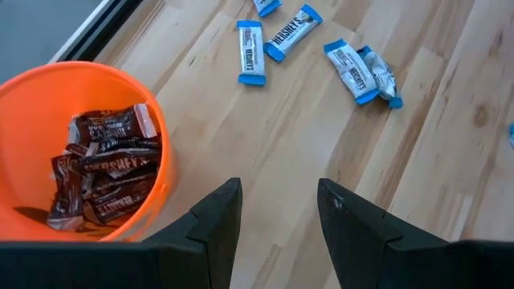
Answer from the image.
If the robot collected items in top-down order as shown in the photo, which of the dark brown candy bar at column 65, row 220 or the orange cup would be collected later?
The dark brown candy bar
Which way should the gripper move sideways to bump into the dark brown candy bar, left or right, from the camera's view?
Left
If this image were a map with north pointing down, which of the dark brown candy bar or the orange cup would lie further north?
The dark brown candy bar
